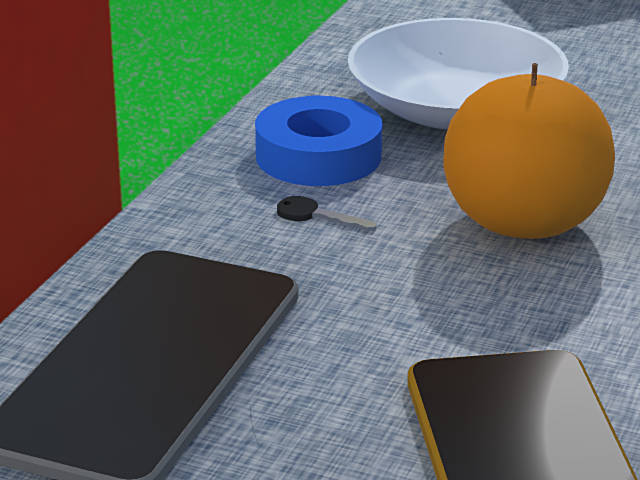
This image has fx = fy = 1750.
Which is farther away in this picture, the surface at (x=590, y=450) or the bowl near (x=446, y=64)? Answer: The bowl near (x=446, y=64)
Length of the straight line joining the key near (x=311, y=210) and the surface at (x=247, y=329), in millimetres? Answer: 115 mm
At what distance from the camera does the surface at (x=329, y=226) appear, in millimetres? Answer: 827 mm
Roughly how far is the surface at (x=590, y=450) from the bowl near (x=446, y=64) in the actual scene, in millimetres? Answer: 356 mm
